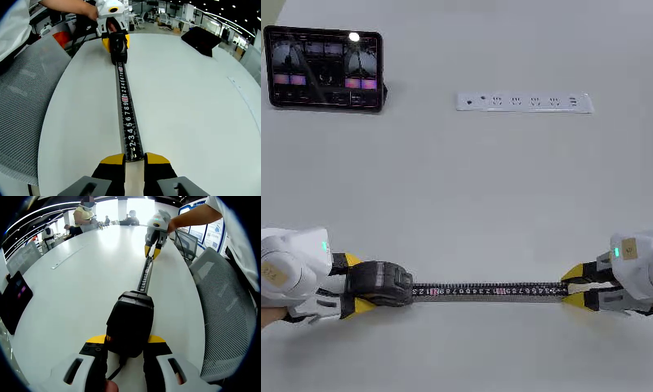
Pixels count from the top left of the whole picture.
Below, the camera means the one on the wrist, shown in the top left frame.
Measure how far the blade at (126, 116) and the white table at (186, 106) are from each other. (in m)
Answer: 0.12 meters or so.
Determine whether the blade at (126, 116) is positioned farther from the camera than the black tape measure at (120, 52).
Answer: no
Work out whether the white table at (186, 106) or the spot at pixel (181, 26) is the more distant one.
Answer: The spot at pixel (181, 26), it's more distant.
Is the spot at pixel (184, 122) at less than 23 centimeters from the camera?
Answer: yes
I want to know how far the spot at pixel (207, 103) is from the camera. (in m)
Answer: I'd estimate 0.17 meters.
